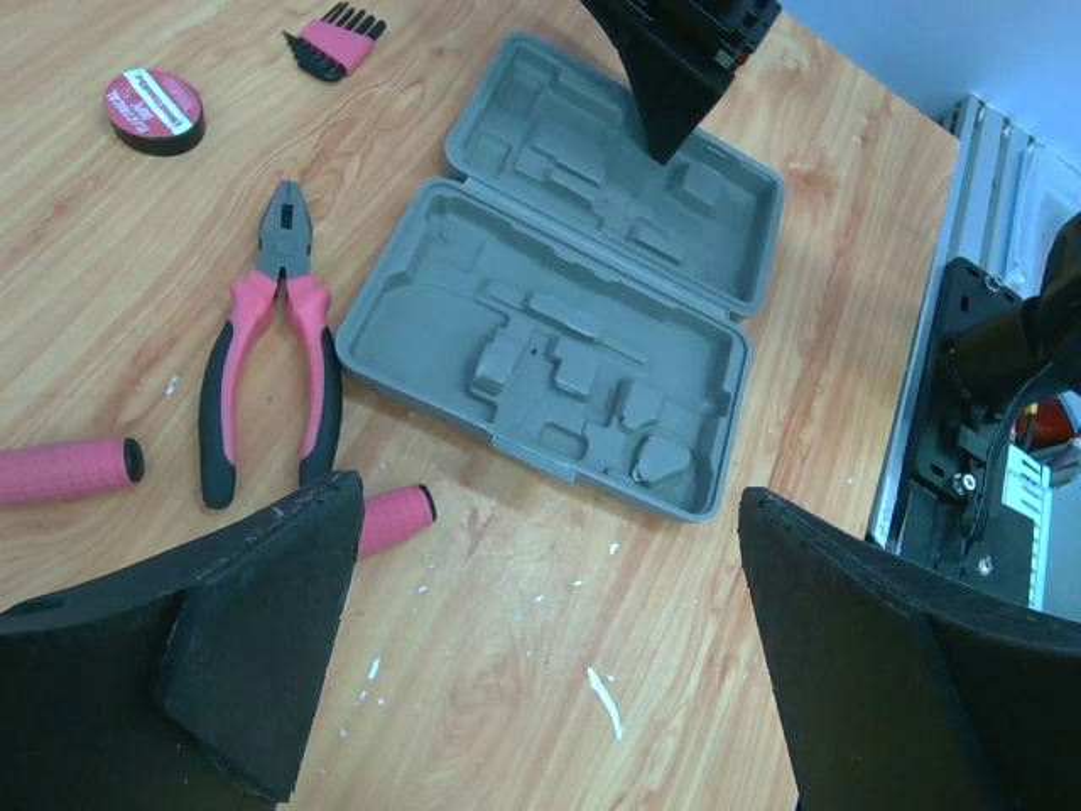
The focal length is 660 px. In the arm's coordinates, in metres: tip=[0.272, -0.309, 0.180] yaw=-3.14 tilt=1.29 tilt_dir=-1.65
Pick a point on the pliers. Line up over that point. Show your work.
Pliers: pixel (282, 261)
Going straight down, the gripper lands at: (440, 591)
Gap right in the image ≈ -0.091 m
Gap up in the image ≈ 0.141 m
Image right, in the arm's axes = (cos(yaw), sin(yaw)) = (cos(-3.14), sin(-3.14)) = (-1.000, -0.002)
Image up, in the arm's axes = (-sin(yaw), cos(yaw)) = (0.002, -1.000)
Move = gap right × image right + gap up × image up = -0.091 × (-1.000, -0.002) + 0.141 × (0.002, -1.000) = (0.091, -0.141) m
Goal = tip + move = (0.272, -0.309) + (0.091, -0.141) = (0.363, -0.450) m
Distance to move = √(0.091² + (-0.141)²) = 0.168 m
Already lined up (within 0.02 m)? 0.168 ≥ 0.02, so no
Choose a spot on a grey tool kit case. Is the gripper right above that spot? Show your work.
Grey tool kit case: pixel (558, 294)
Going straight down, the gripper lands at: (440, 591)
Gap right in the image ≈ 0.048 m
Gap up in the image ≈ 0.162 m
Image right, in the arm's axes = (cos(yaw), sin(yaw)) = (cos(-3.14), sin(-3.14)) = (-1.000, -0.002)
Image up, in the arm's axes = (-sin(yaw), cos(yaw)) = (0.002, -1.000)
Move = gap right × image right + gap up × image up = 0.048 × (-1.000, -0.002) + 0.162 × (0.002, -1.000) = (-0.048, -0.162) m
Goal = tip + move = (0.272, -0.309) + (-0.048, -0.162) = (0.224, -0.471) m
Distance to move = √((-0.048)² + (-0.162)²) = 0.169 m
Lined up (within 0.02 m)? 0.169 ≥ 0.02, so no
